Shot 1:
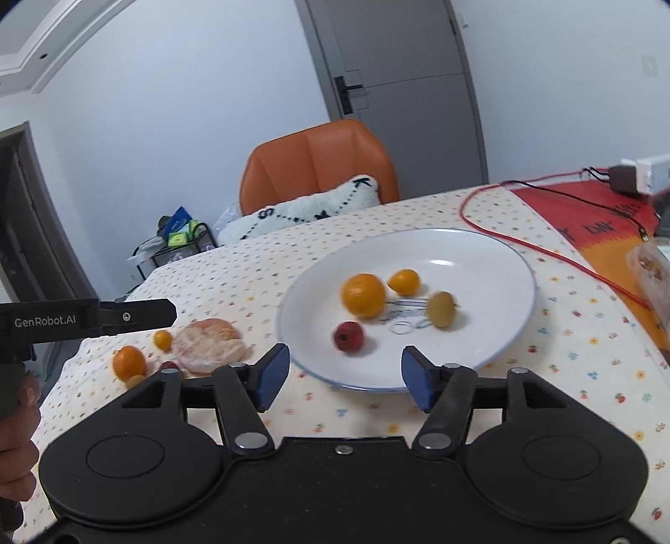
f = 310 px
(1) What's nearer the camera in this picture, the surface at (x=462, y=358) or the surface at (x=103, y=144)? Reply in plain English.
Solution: Of the surface at (x=462, y=358) and the surface at (x=103, y=144), the shallower in depth is the surface at (x=462, y=358).
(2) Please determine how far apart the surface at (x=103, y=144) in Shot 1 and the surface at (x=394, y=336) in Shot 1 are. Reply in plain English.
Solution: The direct distance between the surface at (x=103, y=144) in Shot 1 and the surface at (x=394, y=336) in Shot 1 works out to 259.2 cm.
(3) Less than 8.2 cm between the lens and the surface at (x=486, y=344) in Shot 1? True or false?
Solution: False
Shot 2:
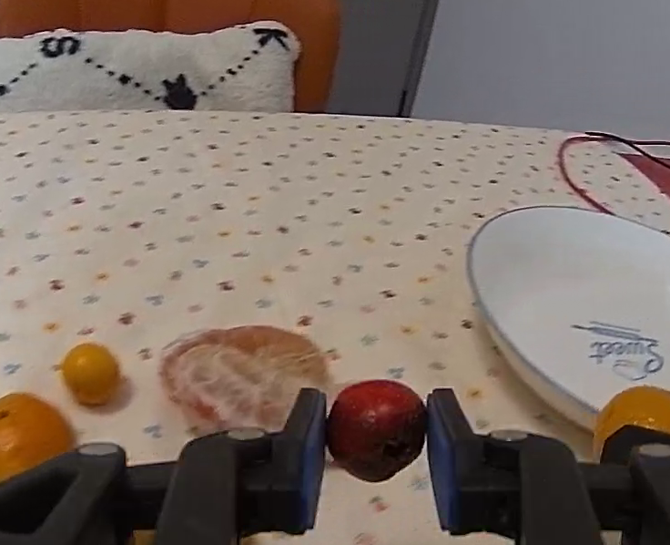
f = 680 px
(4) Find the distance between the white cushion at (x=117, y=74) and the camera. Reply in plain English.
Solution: In this image, the depth of the white cushion at (x=117, y=74) is roughly 75.2 cm.
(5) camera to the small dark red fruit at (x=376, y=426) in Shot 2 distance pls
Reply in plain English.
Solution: Measured from the camera, the small dark red fruit at (x=376, y=426) in Shot 2 is 13.4 cm away.
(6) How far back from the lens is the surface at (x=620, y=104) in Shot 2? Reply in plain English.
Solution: The surface at (x=620, y=104) in Shot 2 sits 126.0 cm from the camera.
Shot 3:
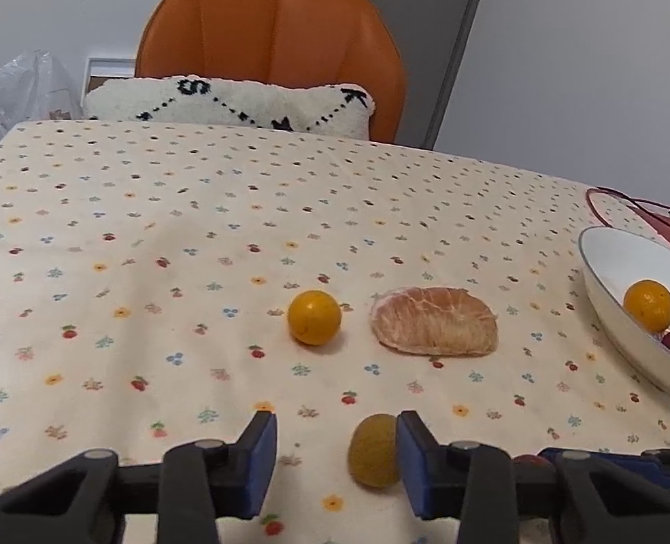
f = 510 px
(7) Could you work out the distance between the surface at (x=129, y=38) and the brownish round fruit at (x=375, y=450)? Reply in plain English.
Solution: The direct distance between the surface at (x=129, y=38) and the brownish round fruit at (x=375, y=450) works out to 177.0 cm.
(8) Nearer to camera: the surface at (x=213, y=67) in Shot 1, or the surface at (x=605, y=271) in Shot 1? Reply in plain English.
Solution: Out of the surface at (x=213, y=67) in Shot 1 and the surface at (x=605, y=271) in Shot 1, closest to the camera is the surface at (x=605, y=271) in Shot 1.
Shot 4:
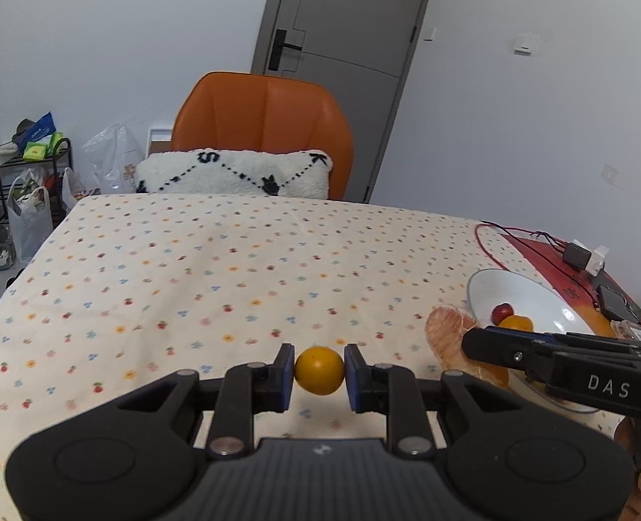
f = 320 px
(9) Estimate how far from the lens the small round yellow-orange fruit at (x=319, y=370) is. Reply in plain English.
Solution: Along the camera's viewing axis, the small round yellow-orange fruit at (x=319, y=370) is 12.6 cm out.
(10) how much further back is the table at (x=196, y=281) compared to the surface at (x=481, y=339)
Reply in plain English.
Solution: The extra depth of the table at (x=196, y=281) over the surface at (x=481, y=339) is 9.9 cm.
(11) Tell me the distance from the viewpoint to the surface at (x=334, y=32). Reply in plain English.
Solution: The surface at (x=334, y=32) appears at a camera distance of 141.2 cm.
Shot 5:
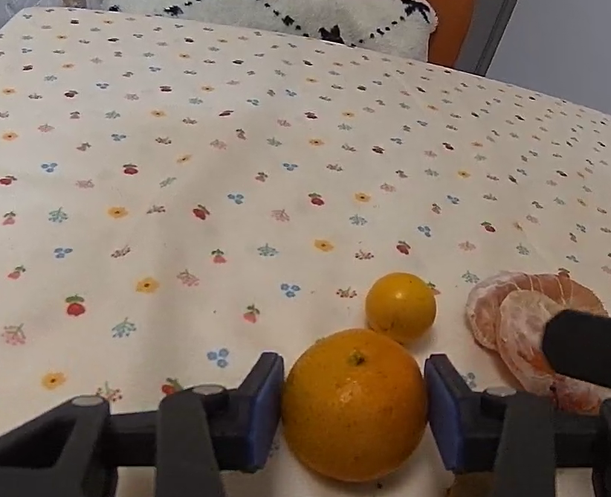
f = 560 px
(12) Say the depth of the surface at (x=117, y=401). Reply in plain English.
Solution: The camera's distance to the surface at (x=117, y=401) comes out to 14.9 cm.
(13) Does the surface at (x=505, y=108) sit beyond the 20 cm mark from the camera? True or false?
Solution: True
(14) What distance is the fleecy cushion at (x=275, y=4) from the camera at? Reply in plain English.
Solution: Relative to the camera, the fleecy cushion at (x=275, y=4) sits at a depth of 66.5 cm.
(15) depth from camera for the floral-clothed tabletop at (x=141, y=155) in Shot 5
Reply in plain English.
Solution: The camera is separated from the floral-clothed tabletop at (x=141, y=155) in Shot 5 by 24.8 cm.
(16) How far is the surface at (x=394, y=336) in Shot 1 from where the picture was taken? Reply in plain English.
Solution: The camera sees the surface at (x=394, y=336) in Shot 1 at a depth of 24.3 cm.
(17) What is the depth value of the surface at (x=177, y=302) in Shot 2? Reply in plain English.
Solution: The camera is separated from the surface at (x=177, y=302) in Shot 2 by 33.2 cm.
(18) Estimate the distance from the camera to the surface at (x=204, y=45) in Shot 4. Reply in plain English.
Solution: As far as I can tell, the surface at (x=204, y=45) in Shot 4 is 128.9 cm from the camera.
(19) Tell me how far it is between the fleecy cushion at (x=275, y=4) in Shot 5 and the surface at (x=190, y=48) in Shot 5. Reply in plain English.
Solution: The Euclidean distance from the fleecy cushion at (x=275, y=4) in Shot 5 to the surface at (x=190, y=48) in Shot 5 measures 35.6 cm.
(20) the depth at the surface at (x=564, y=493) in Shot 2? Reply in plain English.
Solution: The depth of the surface at (x=564, y=493) in Shot 2 is 8.4 cm.
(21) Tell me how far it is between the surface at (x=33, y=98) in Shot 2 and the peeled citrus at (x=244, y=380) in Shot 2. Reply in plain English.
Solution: The distance of the surface at (x=33, y=98) in Shot 2 from the peeled citrus at (x=244, y=380) in Shot 2 is about 57.6 cm.
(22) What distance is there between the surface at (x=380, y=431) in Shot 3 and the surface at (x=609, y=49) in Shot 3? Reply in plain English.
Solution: The real-world distance between the surface at (x=380, y=431) in Shot 3 and the surface at (x=609, y=49) in Shot 3 is approximately 140.0 cm.
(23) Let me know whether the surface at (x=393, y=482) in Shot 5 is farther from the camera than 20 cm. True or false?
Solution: False
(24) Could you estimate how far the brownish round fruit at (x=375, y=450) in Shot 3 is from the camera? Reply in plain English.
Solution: Along the camera's viewing axis, the brownish round fruit at (x=375, y=450) in Shot 3 is 16.8 cm out.
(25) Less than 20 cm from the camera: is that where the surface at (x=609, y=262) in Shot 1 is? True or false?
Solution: False
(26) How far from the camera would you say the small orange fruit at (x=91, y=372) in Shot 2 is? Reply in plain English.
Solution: Seen from the camera, the small orange fruit at (x=91, y=372) in Shot 2 lies at a depth of 25.9 cm.
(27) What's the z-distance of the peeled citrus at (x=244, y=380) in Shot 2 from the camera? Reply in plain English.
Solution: The estimated depth of the peeled citrus at (x=244, y=380) in Shot 2 from the camera is 26.5 cm.
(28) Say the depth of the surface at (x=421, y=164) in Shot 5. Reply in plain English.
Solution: The estimated depth of the surface at (x=421, y=164) in Shot 5 from the camera is 30.6 cm.
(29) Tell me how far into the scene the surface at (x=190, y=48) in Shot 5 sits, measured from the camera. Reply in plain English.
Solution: The surface at (x=190, y=48) in Shot 5 sits 35.8 cm from the camera.
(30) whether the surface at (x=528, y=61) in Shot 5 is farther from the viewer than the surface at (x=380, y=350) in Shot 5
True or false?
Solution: True
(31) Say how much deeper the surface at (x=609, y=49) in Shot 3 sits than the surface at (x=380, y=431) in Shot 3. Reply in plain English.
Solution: With the surface at (x=380, y=431) in Shot 3 set to zero depth, the surface at (x=609, y=49) in Shot 3 sits at 97.8 cm.
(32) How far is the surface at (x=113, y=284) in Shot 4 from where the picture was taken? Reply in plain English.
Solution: Along the camera's viewing axis, the surface at (x=113, y=284) in Shot 4 is 23.9 cm out.
